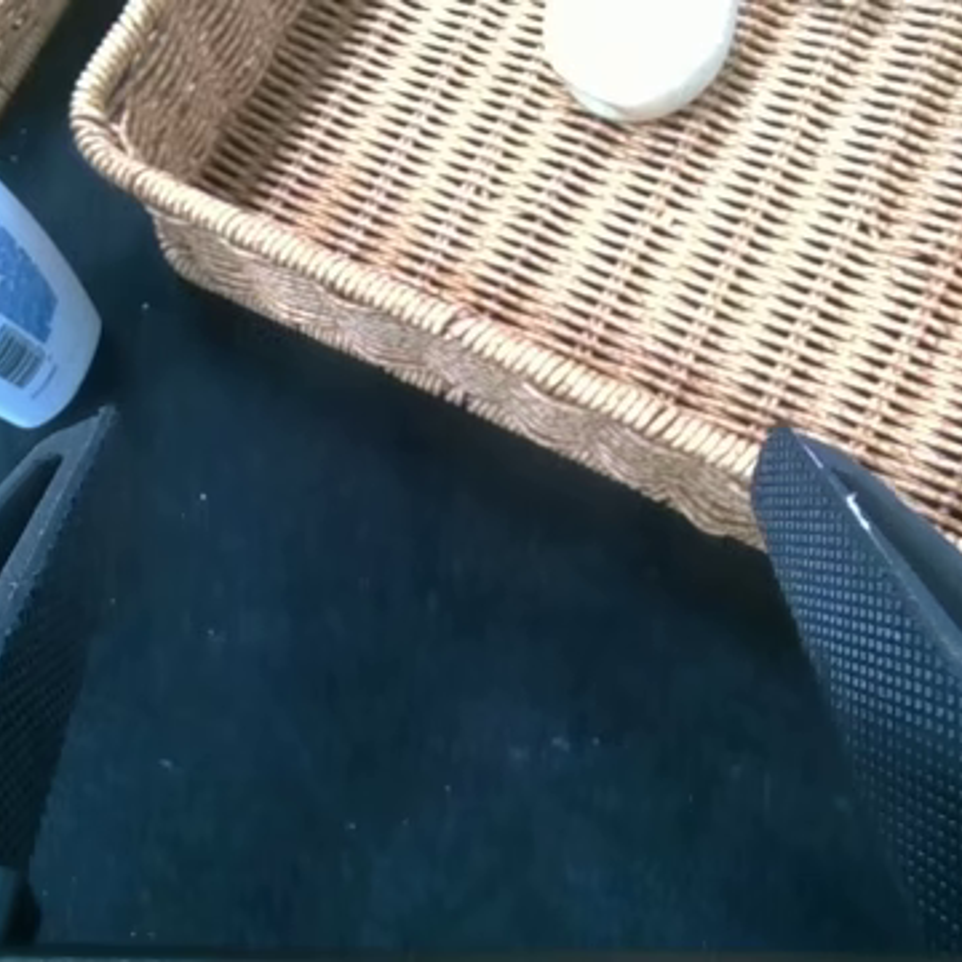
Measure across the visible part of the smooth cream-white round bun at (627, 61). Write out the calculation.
Actual size: about 5.3 cm
Edge pixels: (549, 61), (725, 61)
Size in the image = 725 - 549 = 176 px
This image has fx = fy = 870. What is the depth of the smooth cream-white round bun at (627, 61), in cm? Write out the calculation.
Distance = focal length * actual size / size in the image = 870 * 5.3 / 176 = 26.2 cm
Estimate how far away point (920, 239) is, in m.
0.265
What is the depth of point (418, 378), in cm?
28.0
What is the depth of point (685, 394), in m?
0.264
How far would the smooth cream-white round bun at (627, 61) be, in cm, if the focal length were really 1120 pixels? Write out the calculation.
Distance = focal length * actual size / size in the image = 1120 * 5.3 / 176 = 33.7 cm
